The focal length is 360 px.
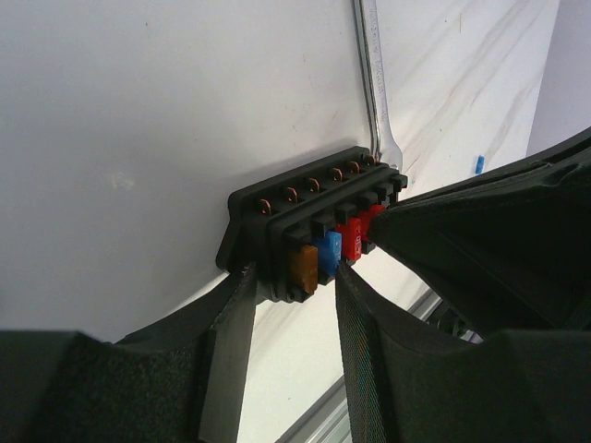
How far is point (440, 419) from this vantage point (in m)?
0.053

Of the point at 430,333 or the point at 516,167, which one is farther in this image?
the point at 516,167

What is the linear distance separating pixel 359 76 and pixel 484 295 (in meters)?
0.126

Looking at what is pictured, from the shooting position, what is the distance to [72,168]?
10.1cm

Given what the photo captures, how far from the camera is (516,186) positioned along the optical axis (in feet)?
0.378

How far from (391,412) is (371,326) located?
0.78 inches

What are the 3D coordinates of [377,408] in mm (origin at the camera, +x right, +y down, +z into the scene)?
(18, 40, 78)

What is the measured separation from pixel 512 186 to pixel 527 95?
0.468m

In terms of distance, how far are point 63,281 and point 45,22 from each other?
70mm

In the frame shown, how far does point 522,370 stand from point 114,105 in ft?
0.375

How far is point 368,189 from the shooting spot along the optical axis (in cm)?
17.5

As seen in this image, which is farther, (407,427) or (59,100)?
(59,100)

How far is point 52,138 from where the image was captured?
0.096m

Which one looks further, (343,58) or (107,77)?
(343,58)

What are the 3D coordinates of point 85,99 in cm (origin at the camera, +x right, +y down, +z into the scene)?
(-5.8, -3.4, 10.0)

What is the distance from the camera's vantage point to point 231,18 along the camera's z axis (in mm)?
127

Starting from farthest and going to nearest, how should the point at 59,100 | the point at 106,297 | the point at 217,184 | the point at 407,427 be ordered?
the point at 217,184, the point at 106,297, the point at 59,100, the point at 407,427

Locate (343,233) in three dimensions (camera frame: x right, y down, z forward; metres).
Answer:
(0.021, 0.005, 0.161)

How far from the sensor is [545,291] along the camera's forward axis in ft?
0.387

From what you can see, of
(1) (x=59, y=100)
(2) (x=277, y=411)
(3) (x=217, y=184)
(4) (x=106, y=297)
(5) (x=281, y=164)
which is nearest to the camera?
(1) (x=59, y=100)

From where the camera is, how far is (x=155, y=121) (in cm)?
11.6

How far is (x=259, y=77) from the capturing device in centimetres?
14.3

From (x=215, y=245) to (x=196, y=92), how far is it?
2.33 inches
